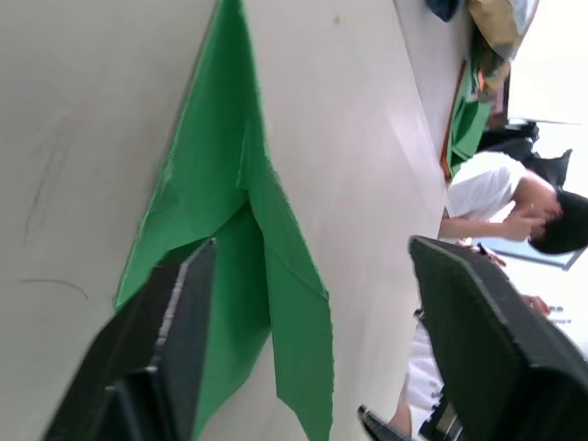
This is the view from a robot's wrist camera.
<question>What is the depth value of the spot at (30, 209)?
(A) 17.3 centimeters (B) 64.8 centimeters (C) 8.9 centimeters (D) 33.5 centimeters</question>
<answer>(C)</answer>
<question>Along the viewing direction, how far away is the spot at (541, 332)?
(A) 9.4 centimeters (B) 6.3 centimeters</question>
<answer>(B)</answer>
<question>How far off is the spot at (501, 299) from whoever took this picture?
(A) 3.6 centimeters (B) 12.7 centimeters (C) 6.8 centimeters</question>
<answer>(C)</answer>
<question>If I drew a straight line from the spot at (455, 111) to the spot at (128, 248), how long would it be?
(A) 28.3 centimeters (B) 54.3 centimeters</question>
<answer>(B)</answer>
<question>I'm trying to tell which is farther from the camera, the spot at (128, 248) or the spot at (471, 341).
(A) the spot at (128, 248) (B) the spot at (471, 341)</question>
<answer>(A)</answer>
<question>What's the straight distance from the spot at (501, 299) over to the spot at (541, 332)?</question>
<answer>0.7 centimeters</answer>
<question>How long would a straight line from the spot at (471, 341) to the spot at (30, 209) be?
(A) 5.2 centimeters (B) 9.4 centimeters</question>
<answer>(B)</answer>
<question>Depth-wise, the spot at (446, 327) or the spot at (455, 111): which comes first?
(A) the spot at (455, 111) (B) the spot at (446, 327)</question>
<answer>(B)</answer>
